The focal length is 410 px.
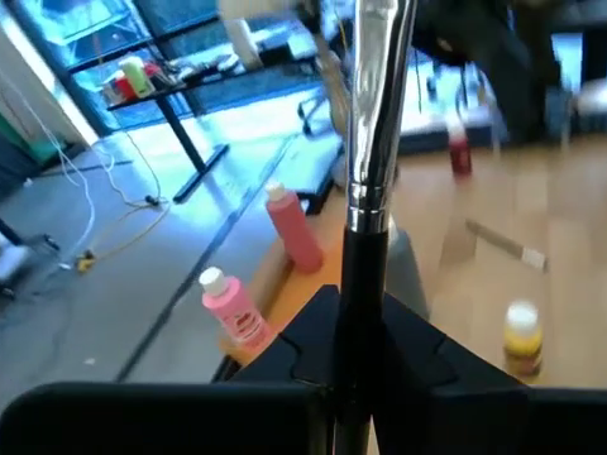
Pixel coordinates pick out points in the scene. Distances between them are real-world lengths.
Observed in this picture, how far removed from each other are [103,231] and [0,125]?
1978 mm

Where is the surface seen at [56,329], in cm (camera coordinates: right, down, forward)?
(-140.0, 57.7, 231.0)

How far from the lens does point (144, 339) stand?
198.3 cm

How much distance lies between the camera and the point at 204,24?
375.9cm

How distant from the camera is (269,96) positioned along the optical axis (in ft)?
13.097

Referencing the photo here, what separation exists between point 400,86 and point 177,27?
14.236 ft

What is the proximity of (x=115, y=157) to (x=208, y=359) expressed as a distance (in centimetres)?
326.6

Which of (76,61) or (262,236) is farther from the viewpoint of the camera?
(76,61)

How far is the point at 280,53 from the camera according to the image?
2.085 metres

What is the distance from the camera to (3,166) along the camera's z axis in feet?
12.701

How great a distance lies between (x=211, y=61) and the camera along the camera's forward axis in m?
2.419

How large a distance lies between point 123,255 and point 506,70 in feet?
9.153

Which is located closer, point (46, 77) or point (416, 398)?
point (416, 398)

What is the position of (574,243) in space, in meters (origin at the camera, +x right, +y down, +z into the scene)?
(0.358, 0.021, 0.532)

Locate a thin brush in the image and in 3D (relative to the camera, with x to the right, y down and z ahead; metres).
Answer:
(367, 151), at (0.010, -0.012, 0.066)

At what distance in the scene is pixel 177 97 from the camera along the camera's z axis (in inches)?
168.98

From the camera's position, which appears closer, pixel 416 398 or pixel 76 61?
pixel 416 398

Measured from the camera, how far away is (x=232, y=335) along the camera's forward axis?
19.72 inches
